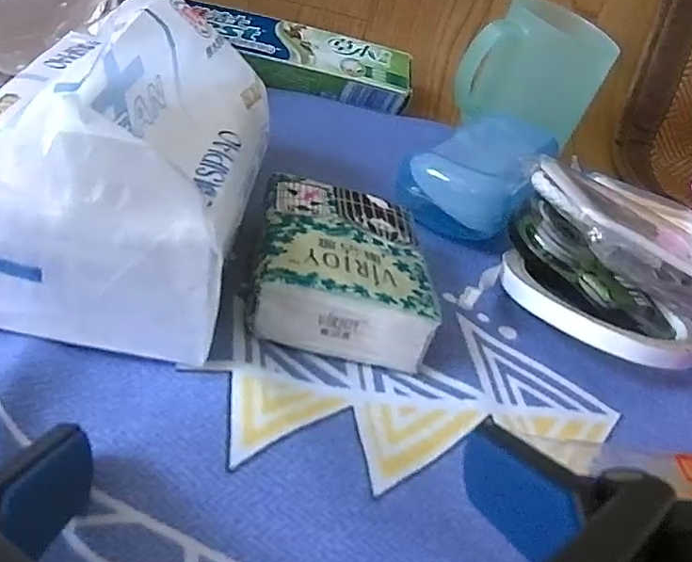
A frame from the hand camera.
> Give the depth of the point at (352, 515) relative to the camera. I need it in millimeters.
164 mm
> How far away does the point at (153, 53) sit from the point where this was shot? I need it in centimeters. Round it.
20 cm
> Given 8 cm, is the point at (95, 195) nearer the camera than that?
Nope
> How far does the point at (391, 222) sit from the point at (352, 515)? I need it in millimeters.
117 mm
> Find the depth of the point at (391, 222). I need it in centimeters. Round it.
25 cm
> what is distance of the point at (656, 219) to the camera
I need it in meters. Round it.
0.36 m
